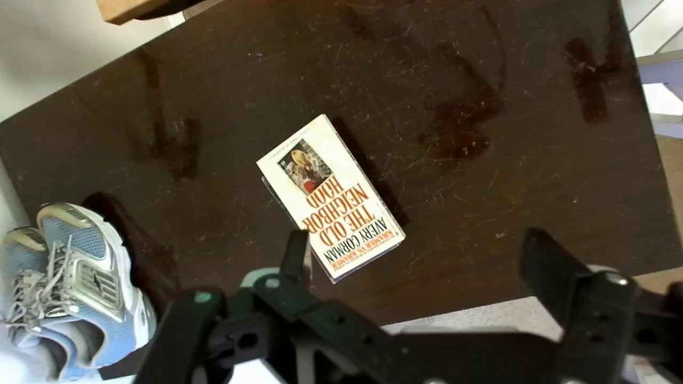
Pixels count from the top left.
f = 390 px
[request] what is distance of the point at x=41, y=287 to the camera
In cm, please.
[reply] About 59.5 cm
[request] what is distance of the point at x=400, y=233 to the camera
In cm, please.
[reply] About 47.0 cm
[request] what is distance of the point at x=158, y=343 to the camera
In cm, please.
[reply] About 9.0 cm
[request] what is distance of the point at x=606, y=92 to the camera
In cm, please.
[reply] About 41.9 cm
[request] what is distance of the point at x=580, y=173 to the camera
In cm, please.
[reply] About 44.4 cm
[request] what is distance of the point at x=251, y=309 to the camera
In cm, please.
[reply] About 11.2 cm
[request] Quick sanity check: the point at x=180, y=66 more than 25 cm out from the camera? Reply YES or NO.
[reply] YES
